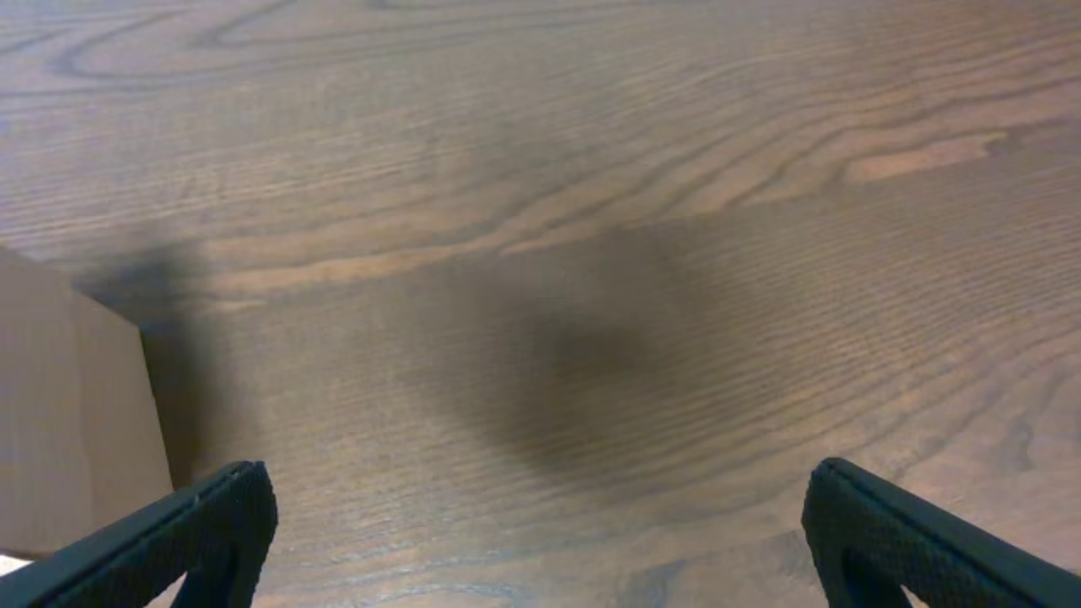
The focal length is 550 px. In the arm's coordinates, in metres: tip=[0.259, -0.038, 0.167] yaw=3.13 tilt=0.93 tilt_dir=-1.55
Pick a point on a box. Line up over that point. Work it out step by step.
Box: pixel (85, 466)
Where the gripper would land: (548, 563)
Gap right in the picture: about -0.180 m
Gap up in the picture: about 0.028 m
Picture right, in the arm's axes = (cos(yaw), sin(yaw)) = (cos(3.13), sin(3.13)) = (-1.000, 0.012)
Picture up, in the arm's axes = (-sin(yaw), cos(yaw)) = (-0.012, -1.000)
Move = gap right * picture right + gap up * picture up = -0.180 * (-1.000, 0.012) + 0.028 * (-0.012, -1.000) = (0.180, -0.030) m
New position = tip + move = (0.259, -0.038) + (0.180, -0.030) = (0.439, -0.068) m
Distance to move = sqrt(0.180^2 + (-0.030)^2) = 0.182 m
Lined up to begin with (within 0.02 m)? 0.182 >= 0.02, so no
